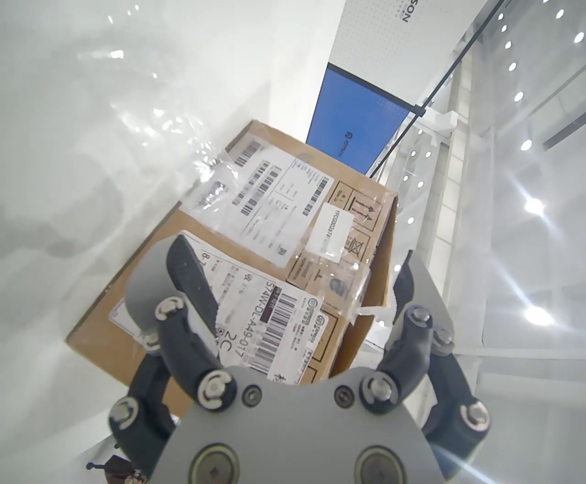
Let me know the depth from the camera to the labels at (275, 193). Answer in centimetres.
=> 19
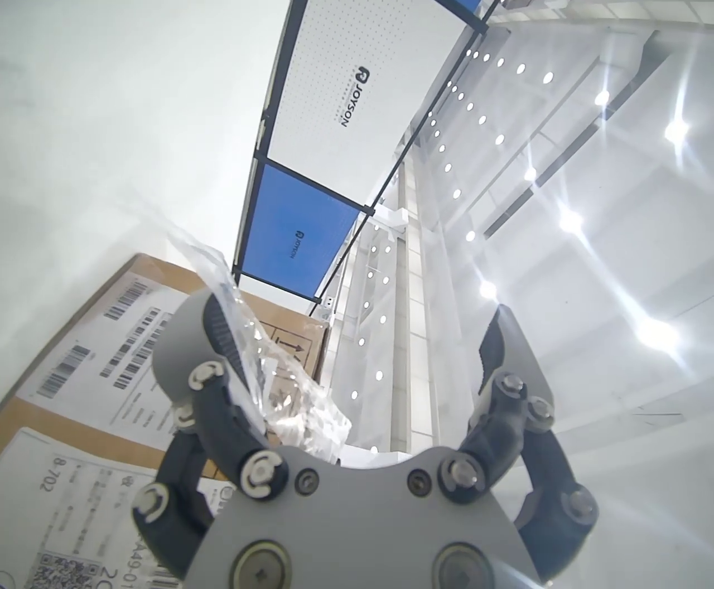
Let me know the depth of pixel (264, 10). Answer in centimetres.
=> 22
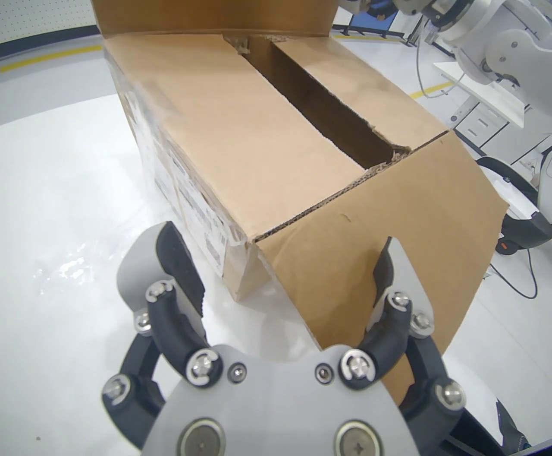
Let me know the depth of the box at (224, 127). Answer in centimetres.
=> 14
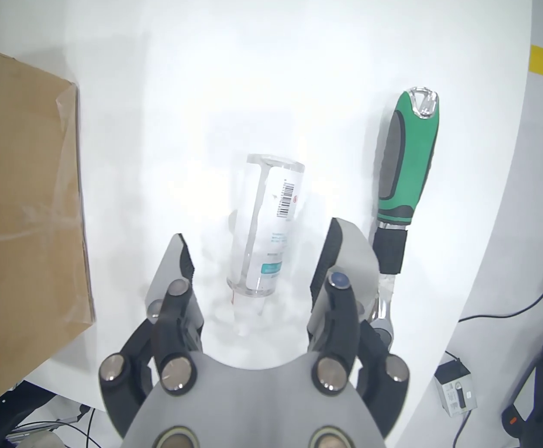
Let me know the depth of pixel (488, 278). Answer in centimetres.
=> 74
